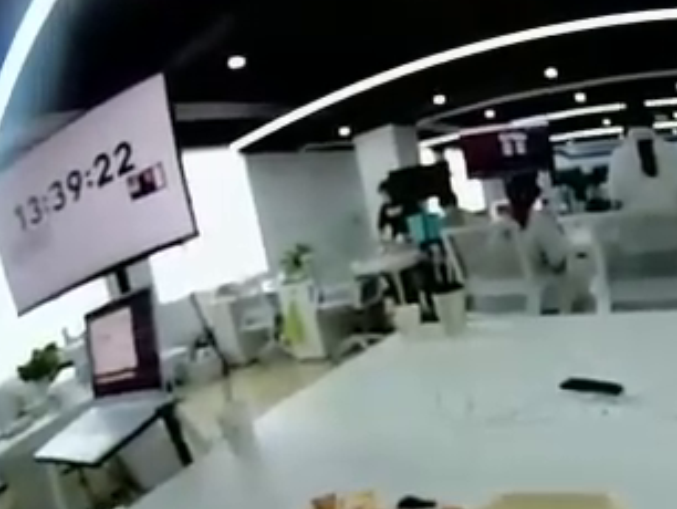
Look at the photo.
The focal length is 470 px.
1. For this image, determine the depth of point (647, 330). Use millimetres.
Looks like 876 millimetres.
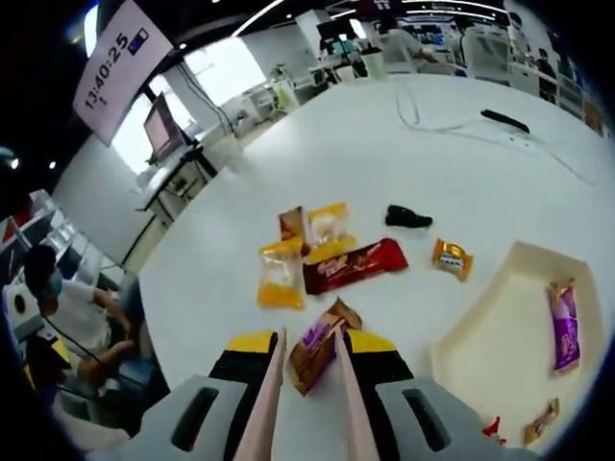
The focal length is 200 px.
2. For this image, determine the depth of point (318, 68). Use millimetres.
Looks like 2452 millimetres.
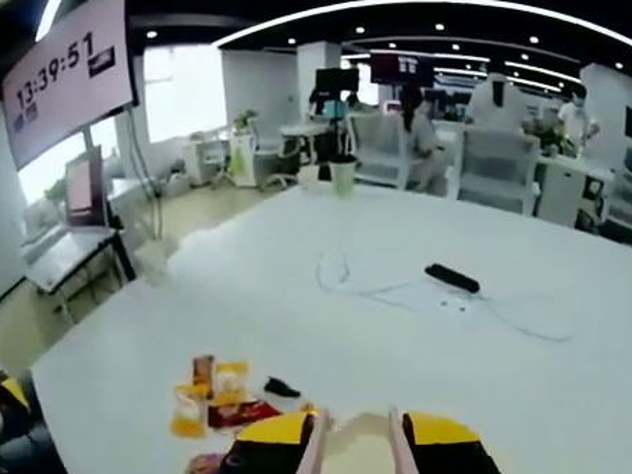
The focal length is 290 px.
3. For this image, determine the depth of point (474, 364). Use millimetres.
Looks like 341 millimetres.
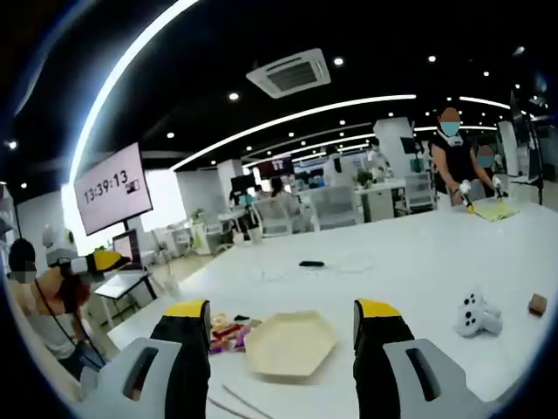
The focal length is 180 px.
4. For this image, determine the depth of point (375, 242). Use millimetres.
Looks like 802 millimetres.
